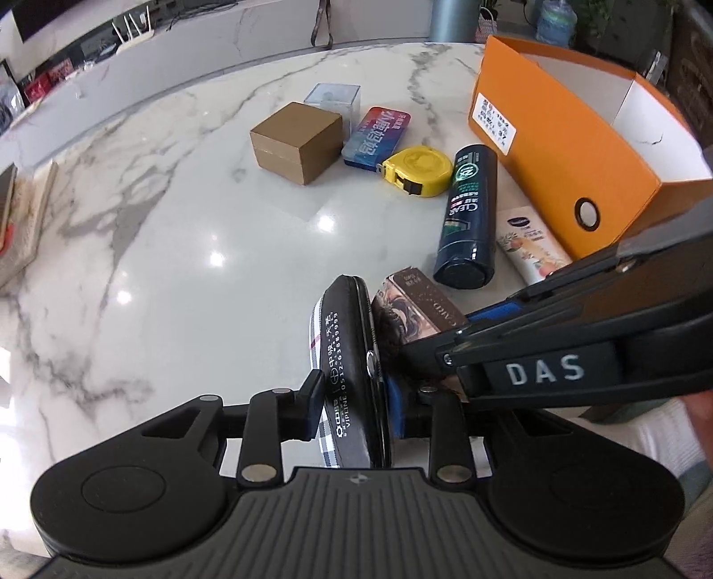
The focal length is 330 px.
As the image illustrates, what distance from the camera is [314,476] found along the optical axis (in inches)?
2.33

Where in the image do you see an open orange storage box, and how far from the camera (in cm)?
[557,156], 20.3 cm

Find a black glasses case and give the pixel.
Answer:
[352, 356]

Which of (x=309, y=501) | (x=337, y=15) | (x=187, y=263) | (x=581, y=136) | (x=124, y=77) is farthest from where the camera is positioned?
(x=337, y=15)

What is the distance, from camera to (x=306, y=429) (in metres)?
0.10

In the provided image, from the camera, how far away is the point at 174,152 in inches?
11.52

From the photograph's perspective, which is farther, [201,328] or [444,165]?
[444,165]

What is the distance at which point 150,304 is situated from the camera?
0.688 ft

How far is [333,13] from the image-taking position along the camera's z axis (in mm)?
1116

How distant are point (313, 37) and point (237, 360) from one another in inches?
63.74

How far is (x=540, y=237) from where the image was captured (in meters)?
0.22

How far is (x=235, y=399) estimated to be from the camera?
18.2cm

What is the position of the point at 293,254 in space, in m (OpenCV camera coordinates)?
(-0.046, -0.031, 0.229)

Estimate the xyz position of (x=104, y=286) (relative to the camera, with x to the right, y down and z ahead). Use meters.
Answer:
(-0.212, -0.010, 0.217)

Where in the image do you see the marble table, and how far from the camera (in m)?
[178, 267], 0.224 m

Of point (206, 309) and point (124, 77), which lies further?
point (124, 77)

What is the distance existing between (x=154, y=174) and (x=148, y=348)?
0.19 m

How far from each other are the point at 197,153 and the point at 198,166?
0.98 inches

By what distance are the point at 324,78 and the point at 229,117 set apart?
0.14 meters

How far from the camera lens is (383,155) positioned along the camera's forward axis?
261 millimetres
